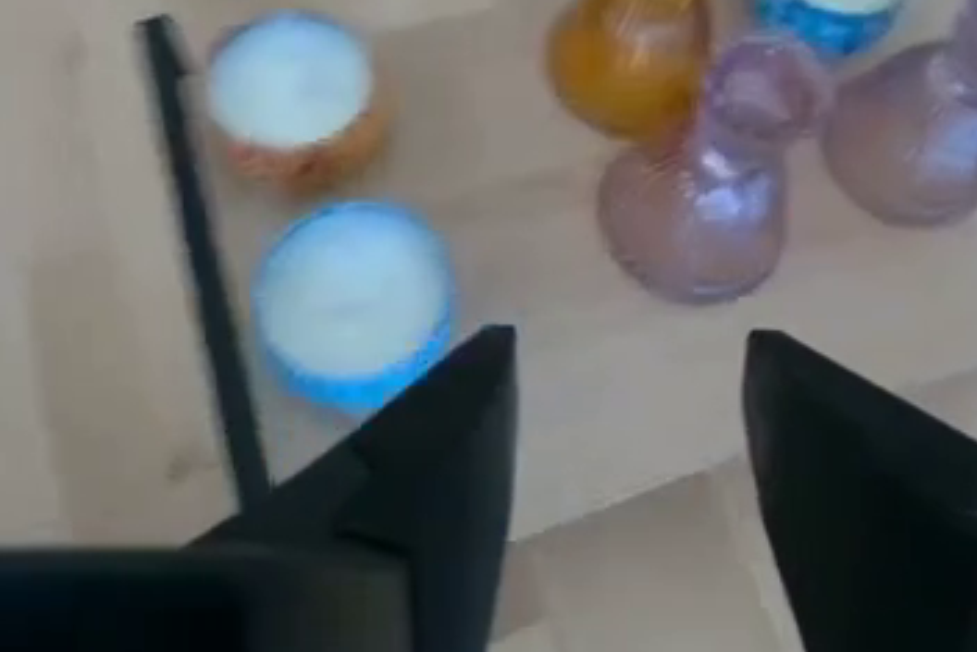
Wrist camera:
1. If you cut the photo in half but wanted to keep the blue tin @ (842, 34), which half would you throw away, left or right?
left
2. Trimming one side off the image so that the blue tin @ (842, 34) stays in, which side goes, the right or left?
left
